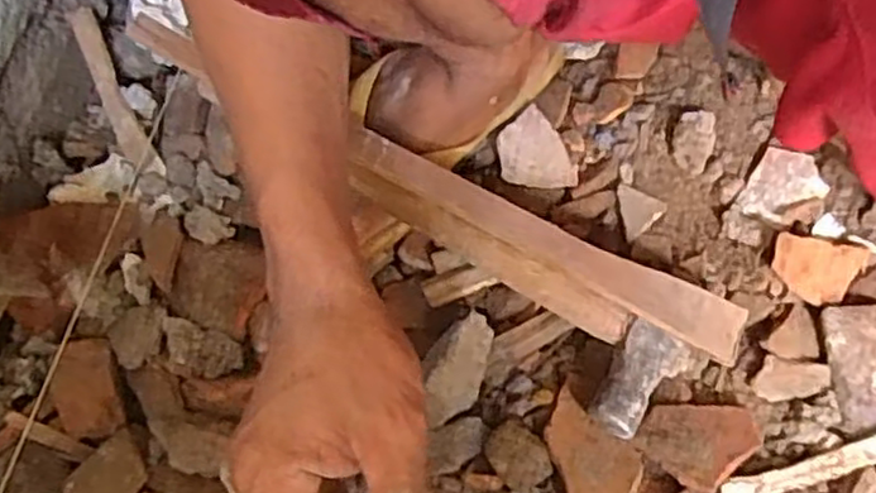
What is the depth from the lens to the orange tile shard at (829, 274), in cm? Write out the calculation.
Edges: (774, 244), (874, 262)
Real size parallel to the image plane ≈ 6.3 cm
Size in pixels = √((874 - 774)² + (262 - 244)²) = 102 px
Focal length ≈ 830 px
Distance from the camera = focal length · real size / size in pixels = 830 · 6.3 / 102 = 51.3 cm
